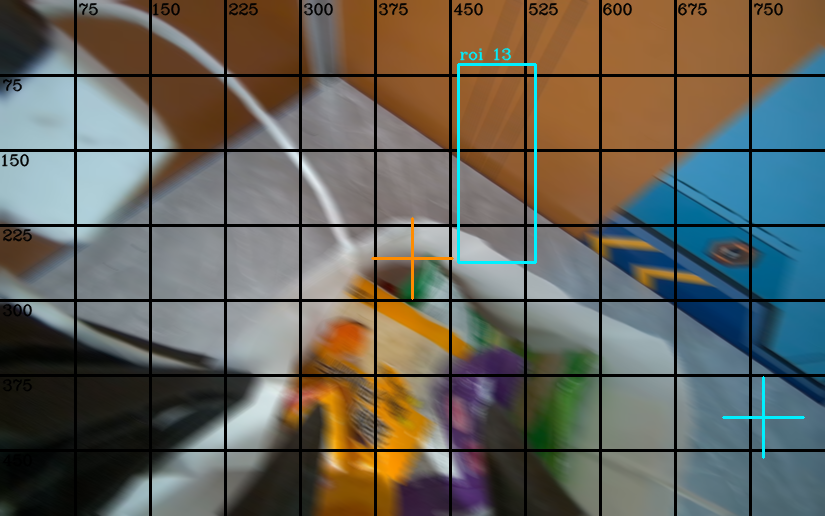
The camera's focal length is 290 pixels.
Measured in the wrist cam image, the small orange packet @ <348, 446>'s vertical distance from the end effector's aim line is 3 inches down.
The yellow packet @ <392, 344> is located 3 inches from the end effector's fingertips.
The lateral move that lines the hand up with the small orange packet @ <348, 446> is 1 inch to the left.
